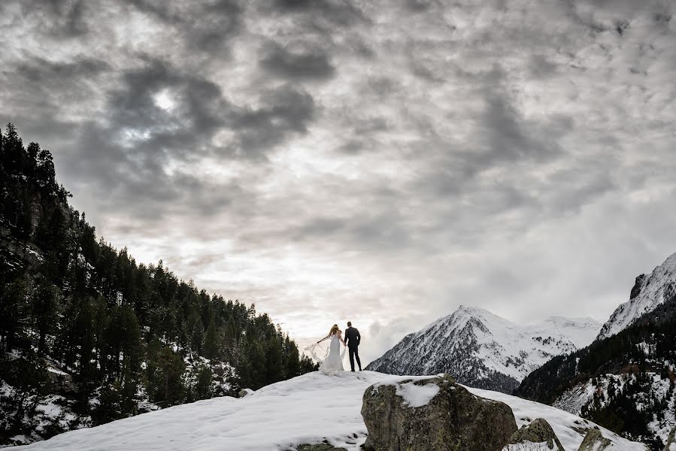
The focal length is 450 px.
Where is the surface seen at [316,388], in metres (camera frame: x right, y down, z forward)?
(-1.18, 9.16, 25.31)

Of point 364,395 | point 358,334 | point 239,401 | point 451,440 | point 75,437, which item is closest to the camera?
point 451,440

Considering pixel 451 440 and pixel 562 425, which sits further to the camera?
pixel 562 425

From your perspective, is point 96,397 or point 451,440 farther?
point 96,397

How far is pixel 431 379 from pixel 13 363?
67.8 metres

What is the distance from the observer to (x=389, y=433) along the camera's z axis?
13094 mm

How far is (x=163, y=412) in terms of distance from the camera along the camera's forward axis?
20969 mm

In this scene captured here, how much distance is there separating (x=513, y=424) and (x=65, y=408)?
75.1 metres

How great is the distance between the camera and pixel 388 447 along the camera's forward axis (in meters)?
12.9

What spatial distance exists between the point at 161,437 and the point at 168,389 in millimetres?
70174

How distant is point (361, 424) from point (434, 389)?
165 inches

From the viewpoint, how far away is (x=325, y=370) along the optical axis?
1096 inches

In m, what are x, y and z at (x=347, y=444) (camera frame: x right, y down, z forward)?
(0.28, 6.87, 14.11)

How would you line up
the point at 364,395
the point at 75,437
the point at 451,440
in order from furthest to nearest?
1. the point at 75,437
2. the point at 364,395
3. the point at 451,440

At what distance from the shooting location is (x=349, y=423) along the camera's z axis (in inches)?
632

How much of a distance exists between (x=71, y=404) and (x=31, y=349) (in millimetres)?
11158

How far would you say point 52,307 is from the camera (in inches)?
3017

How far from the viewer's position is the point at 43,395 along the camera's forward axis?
210ft

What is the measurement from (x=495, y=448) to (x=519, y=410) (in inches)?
263

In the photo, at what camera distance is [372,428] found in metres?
13.5

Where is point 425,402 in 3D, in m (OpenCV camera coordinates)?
(2.46, 4.99, 12.67)

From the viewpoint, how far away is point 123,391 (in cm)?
6781

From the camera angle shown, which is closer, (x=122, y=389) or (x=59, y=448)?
(x=59, y=448)
